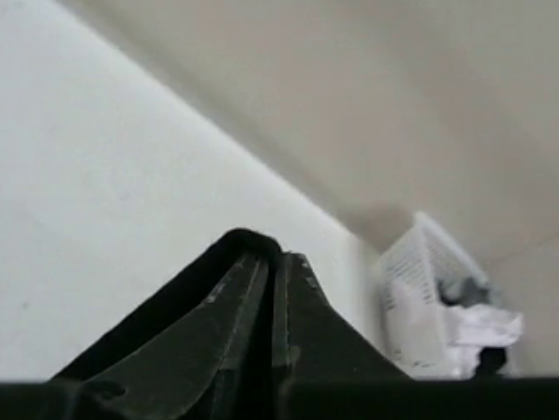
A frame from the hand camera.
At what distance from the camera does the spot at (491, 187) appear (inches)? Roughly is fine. Roughly 39in.
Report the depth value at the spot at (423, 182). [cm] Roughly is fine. Maybe 99cm.
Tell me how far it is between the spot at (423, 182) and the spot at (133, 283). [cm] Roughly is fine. About 52cm.
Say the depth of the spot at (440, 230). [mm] 1050mm, roughly.
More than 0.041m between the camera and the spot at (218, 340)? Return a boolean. true
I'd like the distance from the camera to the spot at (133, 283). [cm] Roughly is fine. Around 62cm.
